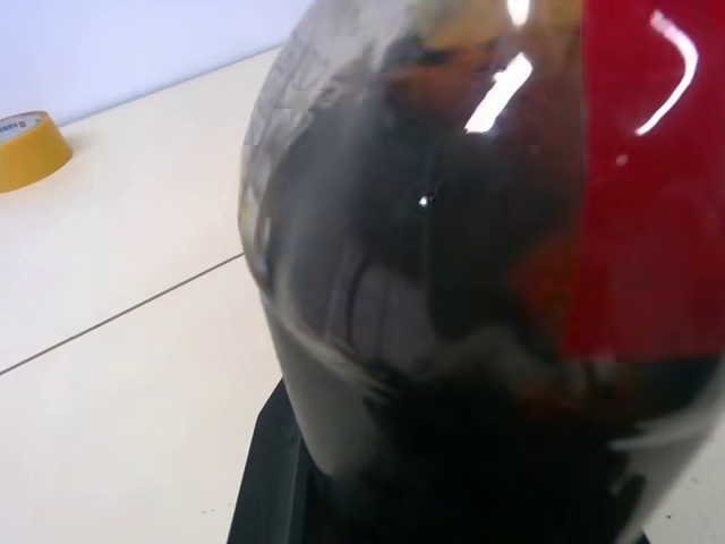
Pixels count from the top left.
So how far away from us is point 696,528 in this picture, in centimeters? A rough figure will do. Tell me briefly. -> The camera sees point 696,528 at a depth of 12 centimeters.
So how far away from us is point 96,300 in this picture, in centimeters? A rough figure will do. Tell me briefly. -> The camera sees point 96,300 at a depth of 24 centimeters.
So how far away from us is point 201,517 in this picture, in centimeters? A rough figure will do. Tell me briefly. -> The camera sees point 201,517 at a depth of 15 centimeters.
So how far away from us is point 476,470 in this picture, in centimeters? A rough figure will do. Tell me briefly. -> The camera sees point 476,470 at a depth of 7 centimeters.
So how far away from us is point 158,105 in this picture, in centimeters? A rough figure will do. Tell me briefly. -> The camera sees point 158,105 at a depth of 48 centimeters.
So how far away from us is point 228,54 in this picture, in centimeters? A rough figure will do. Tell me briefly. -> The camera sees point 228,54 at a depth of 54 centimeters.
